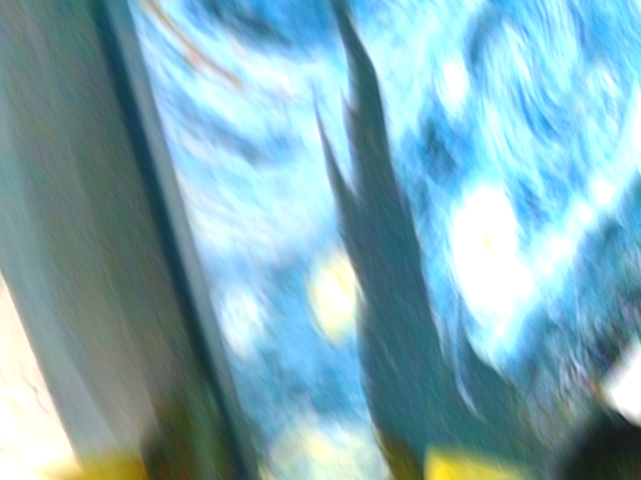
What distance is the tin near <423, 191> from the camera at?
8.6 centimeters
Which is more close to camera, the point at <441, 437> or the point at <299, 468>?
The point at <299, 468>
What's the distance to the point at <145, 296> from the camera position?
6.6 centimeters
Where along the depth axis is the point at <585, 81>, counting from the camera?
12.7 centimeters
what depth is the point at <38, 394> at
11.6 centimeters
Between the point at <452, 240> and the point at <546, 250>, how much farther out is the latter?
2.6 centimeters
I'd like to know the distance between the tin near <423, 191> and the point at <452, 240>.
1.2 centimeters
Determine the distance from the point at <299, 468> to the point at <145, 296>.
2.9 centimeters
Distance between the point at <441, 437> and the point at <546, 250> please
4.7 centimeters
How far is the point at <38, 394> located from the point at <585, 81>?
13.6 centimeters
